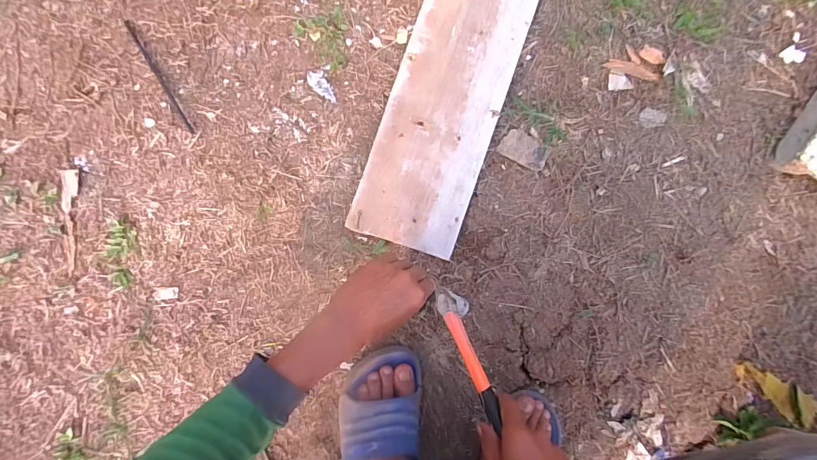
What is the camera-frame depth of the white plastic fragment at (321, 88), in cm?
56.8
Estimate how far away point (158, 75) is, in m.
0.546
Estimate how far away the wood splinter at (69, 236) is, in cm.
54.2
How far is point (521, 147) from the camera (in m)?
0.596
